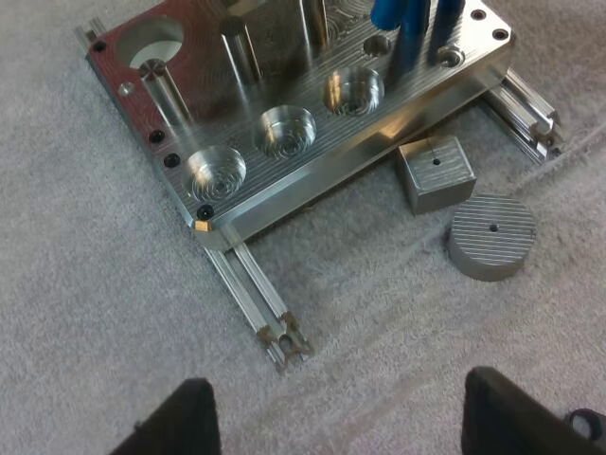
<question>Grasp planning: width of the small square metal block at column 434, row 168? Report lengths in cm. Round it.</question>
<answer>~4 cm.</answer>
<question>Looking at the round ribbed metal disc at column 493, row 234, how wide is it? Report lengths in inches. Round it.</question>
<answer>~2 in.</answer>
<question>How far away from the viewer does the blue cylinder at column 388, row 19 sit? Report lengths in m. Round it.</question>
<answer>~0.31 m.</answer>
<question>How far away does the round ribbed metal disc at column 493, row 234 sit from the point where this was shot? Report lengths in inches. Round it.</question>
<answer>~14 in.</answer>
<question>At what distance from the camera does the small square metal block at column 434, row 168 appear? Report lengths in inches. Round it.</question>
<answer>~15 in.</answer>
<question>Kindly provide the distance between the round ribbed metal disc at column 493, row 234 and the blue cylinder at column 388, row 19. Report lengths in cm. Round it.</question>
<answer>~14 cm.</answer>
